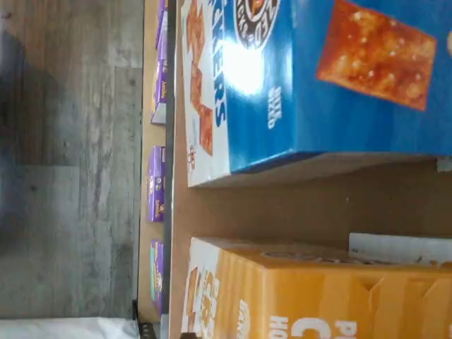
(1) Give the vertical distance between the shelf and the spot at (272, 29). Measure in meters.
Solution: Its height is 0.192 m.
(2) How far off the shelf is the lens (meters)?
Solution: It's 0.323 m up.
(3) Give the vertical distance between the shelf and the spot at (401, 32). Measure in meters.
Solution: Its height is 0.217 m.
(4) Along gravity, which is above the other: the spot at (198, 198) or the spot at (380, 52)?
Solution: The spot at (380, 52) is higher.
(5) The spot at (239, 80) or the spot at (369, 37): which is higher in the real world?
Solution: The spot at (369, 37) is higher.
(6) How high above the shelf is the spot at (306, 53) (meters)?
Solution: It's 0.212 m up.
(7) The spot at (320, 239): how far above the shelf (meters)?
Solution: Its height is 0.000 m.
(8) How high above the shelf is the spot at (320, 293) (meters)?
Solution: It's 0.212 m up.
